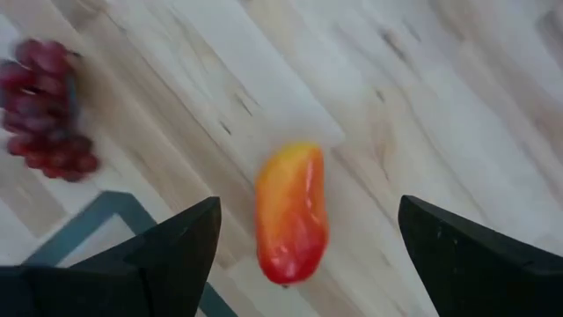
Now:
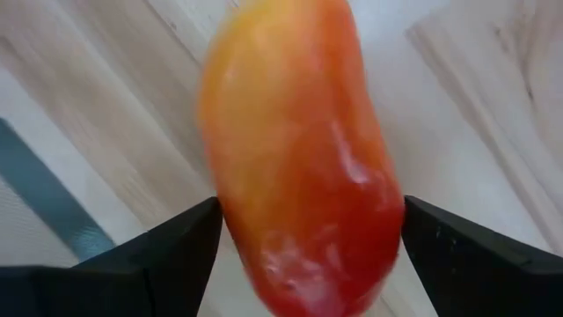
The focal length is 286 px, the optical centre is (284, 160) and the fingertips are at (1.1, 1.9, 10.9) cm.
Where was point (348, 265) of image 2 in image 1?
[305, 259]
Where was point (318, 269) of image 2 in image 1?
[293, 259]
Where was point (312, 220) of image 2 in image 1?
[293, 234]
